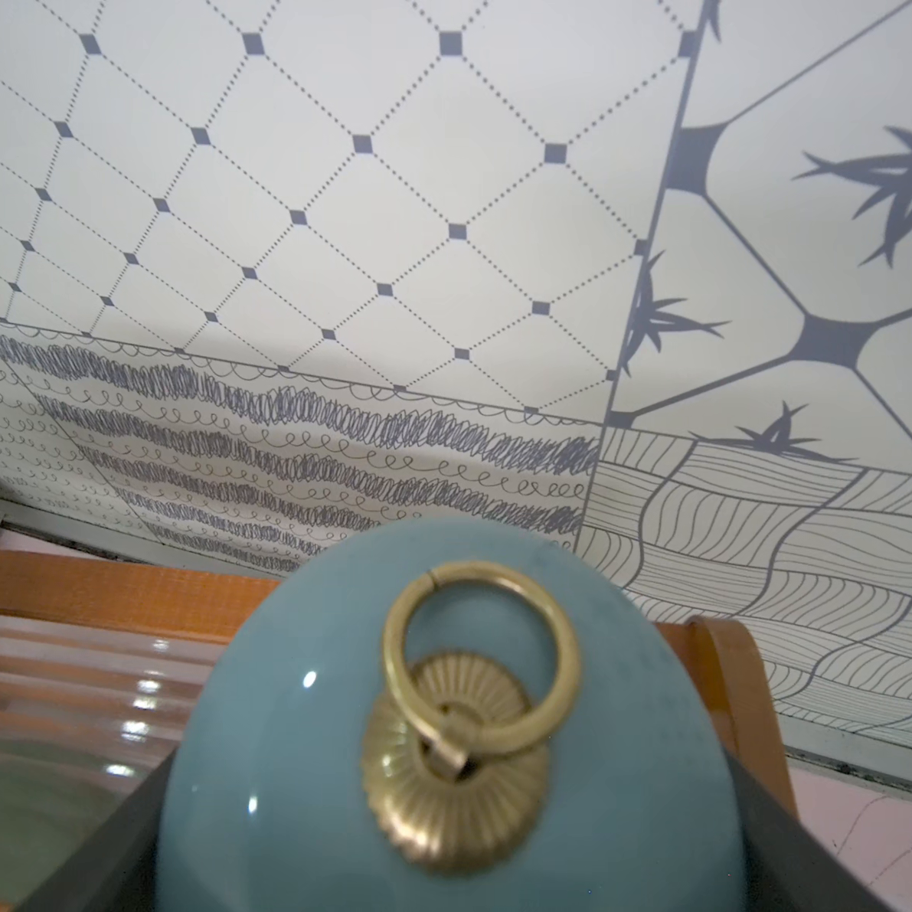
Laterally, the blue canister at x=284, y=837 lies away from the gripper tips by 1.7 cm to the left.
